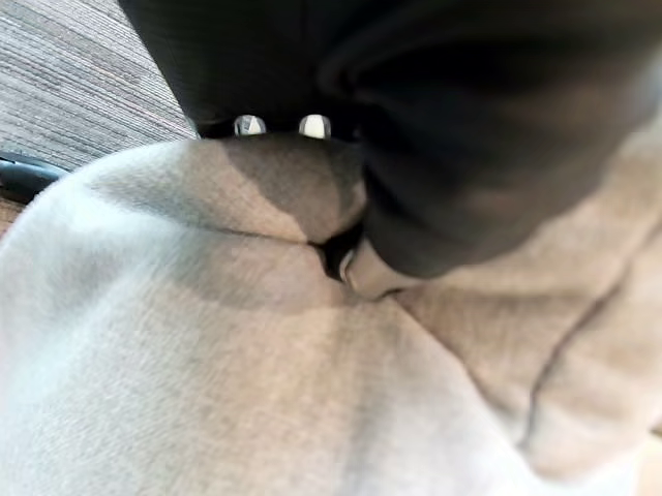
The range from the camera to the spot at pixel (336,309) is 9 centimeters.
The range from the camera to the spot at pixel (604,234) is 7 centimeters.
The range from the camera to the spot at pixel (424,453) is 8 centimeters.
